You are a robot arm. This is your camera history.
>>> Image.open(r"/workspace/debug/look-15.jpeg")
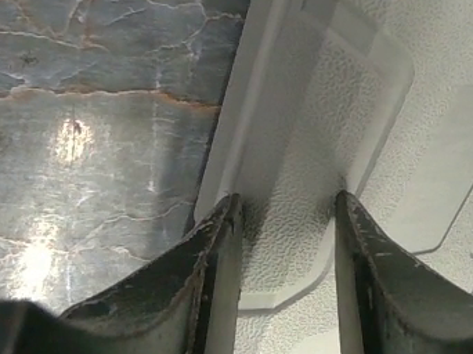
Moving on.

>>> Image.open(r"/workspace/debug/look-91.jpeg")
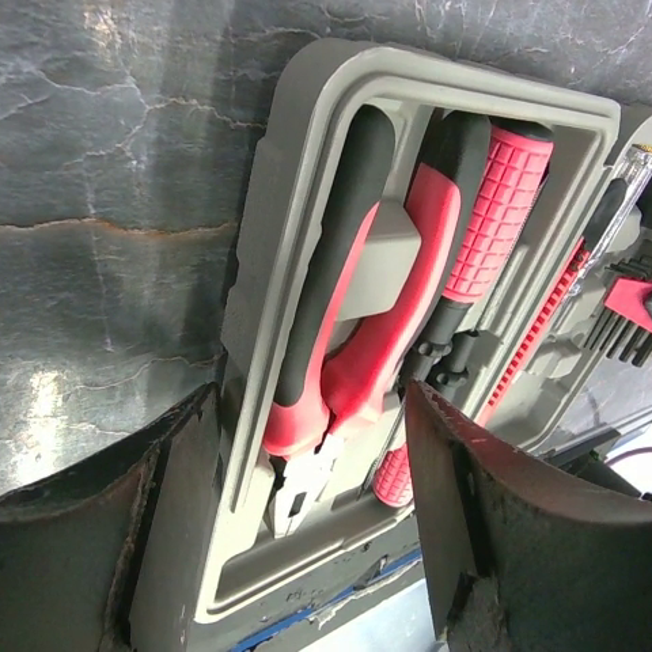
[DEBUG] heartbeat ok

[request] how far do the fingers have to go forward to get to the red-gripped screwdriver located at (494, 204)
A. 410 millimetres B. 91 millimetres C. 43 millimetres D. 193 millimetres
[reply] C
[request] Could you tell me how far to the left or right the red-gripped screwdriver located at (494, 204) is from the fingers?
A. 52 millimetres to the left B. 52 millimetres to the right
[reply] B
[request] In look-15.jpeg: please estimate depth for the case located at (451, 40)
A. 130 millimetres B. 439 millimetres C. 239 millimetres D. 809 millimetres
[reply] A
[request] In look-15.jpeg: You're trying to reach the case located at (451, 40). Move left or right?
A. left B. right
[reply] B
